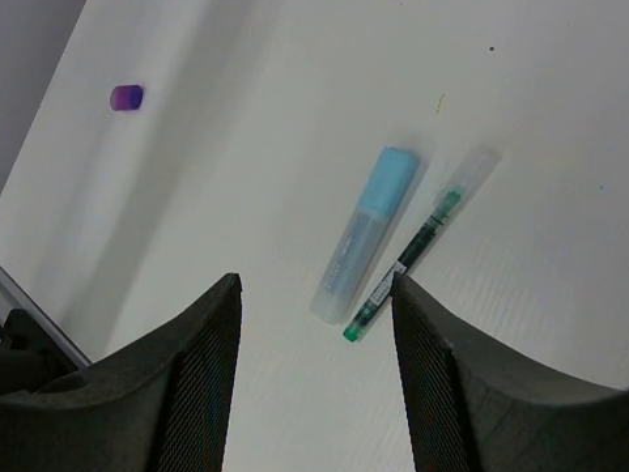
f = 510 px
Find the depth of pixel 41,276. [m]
About 0.546 meters
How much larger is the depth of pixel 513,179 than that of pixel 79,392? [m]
About 0.216 meters
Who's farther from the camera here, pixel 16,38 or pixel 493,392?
Pixel 16,38
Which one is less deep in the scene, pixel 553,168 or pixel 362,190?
Pixel 553,168
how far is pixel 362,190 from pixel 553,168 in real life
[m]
About 0.119 meters
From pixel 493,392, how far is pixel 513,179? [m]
About 0.241 meters
